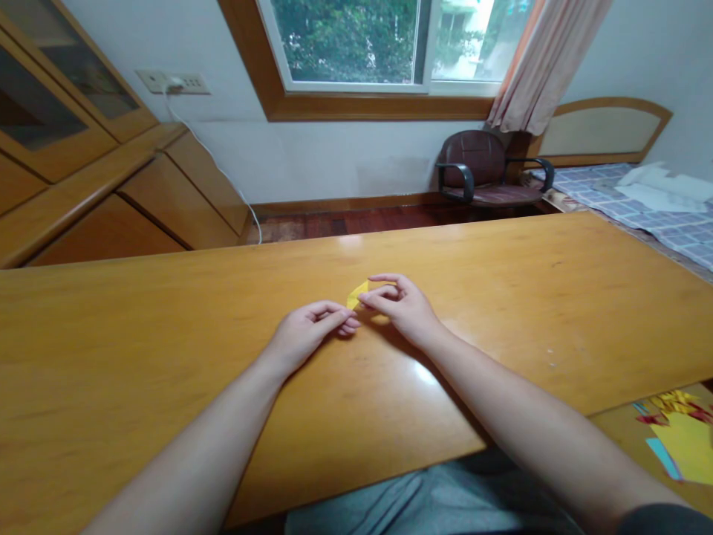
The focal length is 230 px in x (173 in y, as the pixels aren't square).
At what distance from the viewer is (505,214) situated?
175.4 cm

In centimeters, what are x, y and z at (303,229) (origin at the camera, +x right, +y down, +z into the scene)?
(-35.6, -35.9, 174.1)

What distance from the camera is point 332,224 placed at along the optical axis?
5.826 feet

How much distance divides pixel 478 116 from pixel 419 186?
25.06 inches

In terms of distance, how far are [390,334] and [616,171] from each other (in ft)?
7.272

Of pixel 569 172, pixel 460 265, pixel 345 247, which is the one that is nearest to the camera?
pixel 460 265

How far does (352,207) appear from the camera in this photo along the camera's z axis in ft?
6.001

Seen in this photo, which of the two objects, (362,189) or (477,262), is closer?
(477,262)

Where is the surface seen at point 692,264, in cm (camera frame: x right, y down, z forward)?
(137.7, -1.5, 71.2)

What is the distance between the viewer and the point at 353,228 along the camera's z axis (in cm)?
171.8

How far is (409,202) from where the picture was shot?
1.831m

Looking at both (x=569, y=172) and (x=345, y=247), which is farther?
(x=569, y=172)

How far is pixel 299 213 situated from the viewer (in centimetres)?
183.7

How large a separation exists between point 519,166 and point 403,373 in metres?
1.837

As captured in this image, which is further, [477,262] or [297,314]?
[477,262]

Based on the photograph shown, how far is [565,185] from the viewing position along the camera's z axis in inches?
47.19

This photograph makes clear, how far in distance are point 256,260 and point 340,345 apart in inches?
11.04

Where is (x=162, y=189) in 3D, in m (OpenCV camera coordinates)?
(-0.712, -0.392, 1.028)

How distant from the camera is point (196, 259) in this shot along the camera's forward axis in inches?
20.74

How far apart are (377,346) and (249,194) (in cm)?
170.7

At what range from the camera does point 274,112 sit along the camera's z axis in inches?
50.20

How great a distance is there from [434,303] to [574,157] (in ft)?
7.637

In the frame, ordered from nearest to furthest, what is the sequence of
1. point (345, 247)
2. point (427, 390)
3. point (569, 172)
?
point (427, 390)
point (345, 247)
point (569, 172)
